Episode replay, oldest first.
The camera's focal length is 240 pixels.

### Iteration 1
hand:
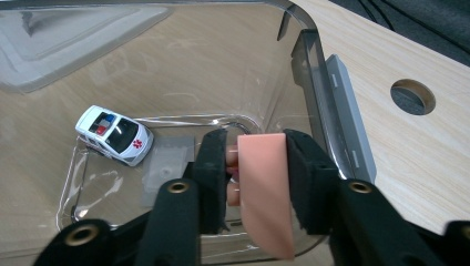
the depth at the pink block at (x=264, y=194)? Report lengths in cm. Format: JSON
{"value_cm": 9.0}
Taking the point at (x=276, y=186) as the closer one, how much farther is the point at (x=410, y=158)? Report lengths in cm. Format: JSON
{"value_cm": 15.4}
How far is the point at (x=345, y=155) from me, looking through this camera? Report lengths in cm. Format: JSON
{"value_cm": 11.1}

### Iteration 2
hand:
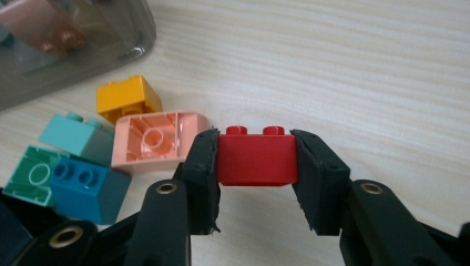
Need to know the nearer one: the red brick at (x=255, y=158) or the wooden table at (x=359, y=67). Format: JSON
{"value": "red brick"}
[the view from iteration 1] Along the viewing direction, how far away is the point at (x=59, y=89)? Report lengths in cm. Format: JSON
{"value_cm": 28.2}

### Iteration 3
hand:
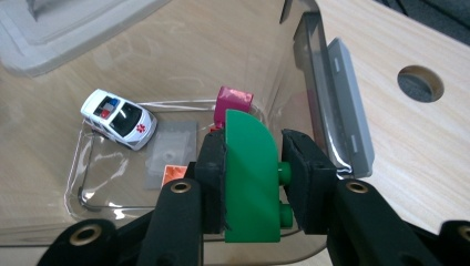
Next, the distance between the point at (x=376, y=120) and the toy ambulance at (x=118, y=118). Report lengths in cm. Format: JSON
{"value_cm": 25.7}
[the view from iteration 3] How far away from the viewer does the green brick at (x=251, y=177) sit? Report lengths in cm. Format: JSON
{"value_cm": 8.7}

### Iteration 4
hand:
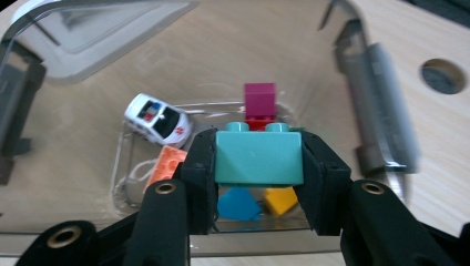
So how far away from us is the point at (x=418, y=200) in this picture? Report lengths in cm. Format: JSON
{"value_cm": 22.9}
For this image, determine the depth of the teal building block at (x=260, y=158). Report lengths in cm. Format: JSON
{"value_cm": 8.9}

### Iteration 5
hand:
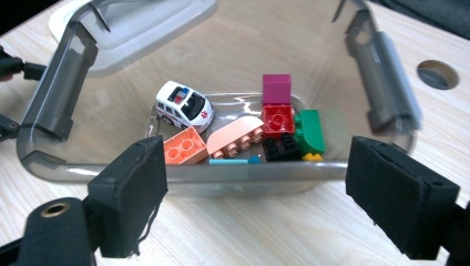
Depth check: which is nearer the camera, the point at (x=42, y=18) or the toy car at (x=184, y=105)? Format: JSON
{"value": "toy car at (x=184, y=105)"}
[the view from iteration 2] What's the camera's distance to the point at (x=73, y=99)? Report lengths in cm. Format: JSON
{"value_cm": 19.1}
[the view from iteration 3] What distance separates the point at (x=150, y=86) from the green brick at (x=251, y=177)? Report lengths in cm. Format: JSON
{"value_cm": 22.5}
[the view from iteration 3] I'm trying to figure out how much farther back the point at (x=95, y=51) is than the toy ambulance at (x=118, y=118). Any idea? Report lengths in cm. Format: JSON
{"value_cm": 7.8}
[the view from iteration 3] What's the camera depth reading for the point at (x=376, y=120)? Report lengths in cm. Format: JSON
{"value_cm": 25.3}
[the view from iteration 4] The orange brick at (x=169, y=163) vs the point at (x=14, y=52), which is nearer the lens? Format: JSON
{"value": "point at (x=14, y=52)"}
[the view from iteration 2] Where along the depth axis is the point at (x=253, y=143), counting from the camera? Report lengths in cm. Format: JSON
{"value_cm": 9.4}
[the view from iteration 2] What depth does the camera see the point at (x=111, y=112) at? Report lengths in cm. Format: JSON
{"value_cm": 15.5}
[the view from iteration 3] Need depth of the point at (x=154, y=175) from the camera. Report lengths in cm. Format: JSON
{"value_cm": 23.4}
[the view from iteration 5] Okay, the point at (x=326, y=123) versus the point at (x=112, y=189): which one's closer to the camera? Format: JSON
{"value": "point at (x=112, y=189)"}
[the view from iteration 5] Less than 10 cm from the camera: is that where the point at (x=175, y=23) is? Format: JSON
{"value": false}
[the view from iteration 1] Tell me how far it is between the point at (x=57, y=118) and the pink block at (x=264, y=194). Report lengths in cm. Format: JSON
{"value_cm": 27.3}
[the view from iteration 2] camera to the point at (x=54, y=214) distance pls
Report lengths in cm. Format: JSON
{"value_cm": 15.6}
